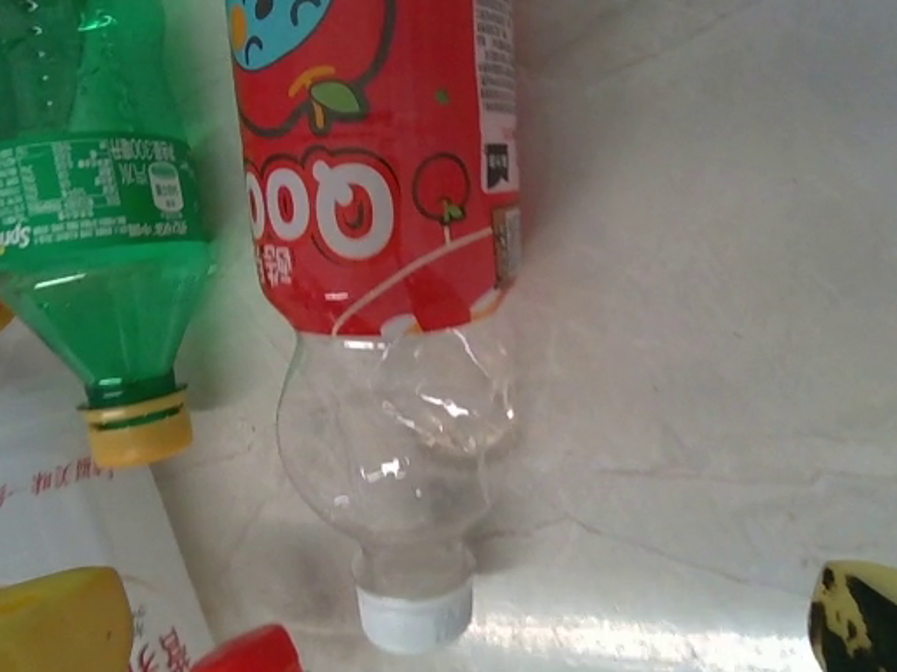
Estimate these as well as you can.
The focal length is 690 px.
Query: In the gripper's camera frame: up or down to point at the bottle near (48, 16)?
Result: up
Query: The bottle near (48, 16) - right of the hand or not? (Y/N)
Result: N
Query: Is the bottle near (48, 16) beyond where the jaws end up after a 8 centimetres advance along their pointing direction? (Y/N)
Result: Y
